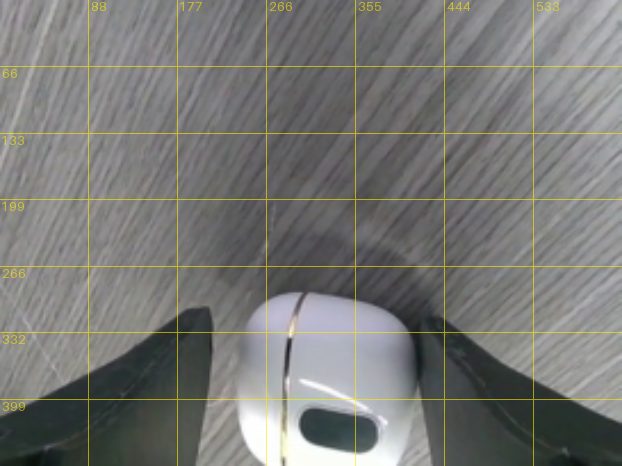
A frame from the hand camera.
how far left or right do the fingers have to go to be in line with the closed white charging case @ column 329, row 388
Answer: With respect to the gripper tips, the lateral displacement of the closed white charging case @ column 329, row 388 is 0.4 cm to the right.
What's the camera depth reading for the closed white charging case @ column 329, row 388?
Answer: The photo places the closed white charging case @ column 329, row 388 at a depth of 13.6 cm.
